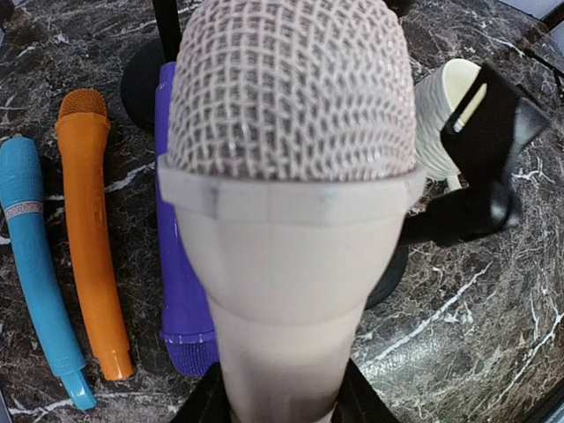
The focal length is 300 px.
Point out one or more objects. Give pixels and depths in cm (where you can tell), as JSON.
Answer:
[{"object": "orange microphone", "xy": [89, 239], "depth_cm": 19.2}, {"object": "blue microphone", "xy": [40, 274], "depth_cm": 17.9}, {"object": "beige microphone", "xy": [291, 88], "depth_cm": 4.3}, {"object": "stand clip", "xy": [493, 132], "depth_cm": 9.6}, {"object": "purple microphone", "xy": [181, 274], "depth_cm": 19.0}, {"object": "mug", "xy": [445, 109]}]

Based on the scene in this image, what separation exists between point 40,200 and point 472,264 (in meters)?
0.416

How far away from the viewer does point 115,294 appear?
202 mm

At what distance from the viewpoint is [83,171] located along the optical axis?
0.196 metres

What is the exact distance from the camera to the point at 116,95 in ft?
0.807

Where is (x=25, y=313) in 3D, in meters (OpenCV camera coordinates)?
(-0.224, 0.090, 0.197)

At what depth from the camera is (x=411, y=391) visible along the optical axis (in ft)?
0.777

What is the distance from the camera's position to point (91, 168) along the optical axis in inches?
7.87

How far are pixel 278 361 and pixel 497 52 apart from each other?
557 mm

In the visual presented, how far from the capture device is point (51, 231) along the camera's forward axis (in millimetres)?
215

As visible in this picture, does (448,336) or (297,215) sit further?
(448,336)

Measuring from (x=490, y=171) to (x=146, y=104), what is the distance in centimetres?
24.9

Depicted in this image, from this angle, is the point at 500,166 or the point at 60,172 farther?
the point at 60,172

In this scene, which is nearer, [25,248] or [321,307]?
[321,307]

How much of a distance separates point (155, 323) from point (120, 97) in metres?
0.206

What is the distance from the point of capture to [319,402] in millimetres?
67

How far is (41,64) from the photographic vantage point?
0.239 m

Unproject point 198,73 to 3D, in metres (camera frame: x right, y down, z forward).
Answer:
(-0.013, -0.024, 0.048)
